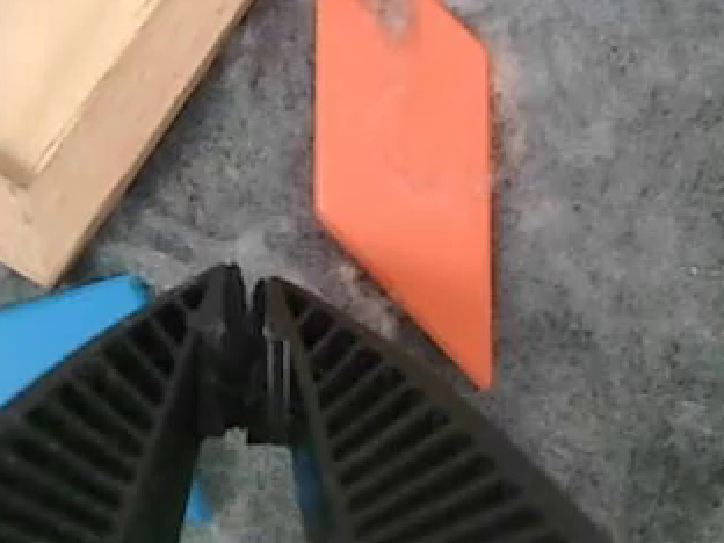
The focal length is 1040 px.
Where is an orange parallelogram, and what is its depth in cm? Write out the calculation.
Position in the image: (402, 126)
Opposite edges: (312, 140), (495, 140)
Size in pixels = 495 - 312 = 183 px
Physical size ≈ 2.6 cm
Depth = focal length · physical size / size in pixels = 1040 · 2.6 / 183 = 14.8 cm
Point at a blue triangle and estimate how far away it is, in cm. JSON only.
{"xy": [35, 344], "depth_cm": 13.9}
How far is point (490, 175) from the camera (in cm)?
15.1
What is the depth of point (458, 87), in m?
0.150
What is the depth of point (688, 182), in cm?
16.5
